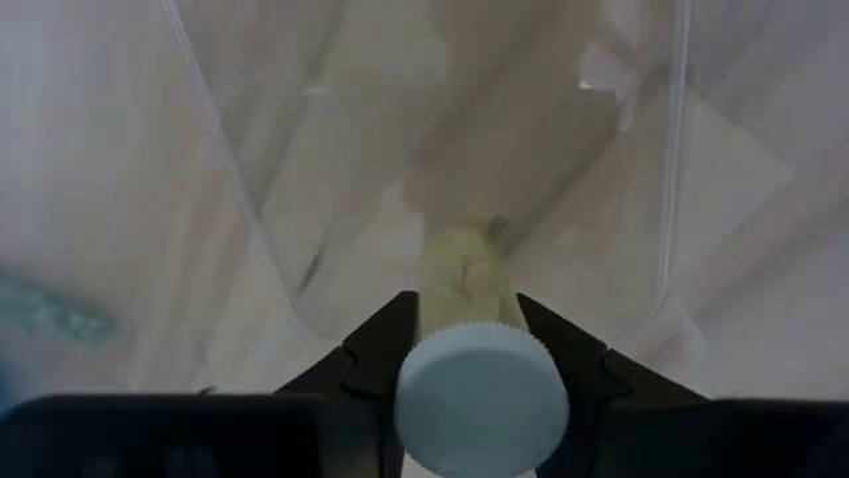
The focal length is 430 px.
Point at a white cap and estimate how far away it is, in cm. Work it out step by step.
Location: (482, 398)
Edges: (395, 400), (567, 400)
Span in the image = 567 - 395 = 172 px
Actual span ~ 2.5 cm
Distance = focal length * actual span / span in the image = 430 * 2.5 / 172 = 6.2 cm
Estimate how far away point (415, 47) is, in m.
0.101
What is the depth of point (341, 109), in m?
0.111
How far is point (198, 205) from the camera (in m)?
0.131
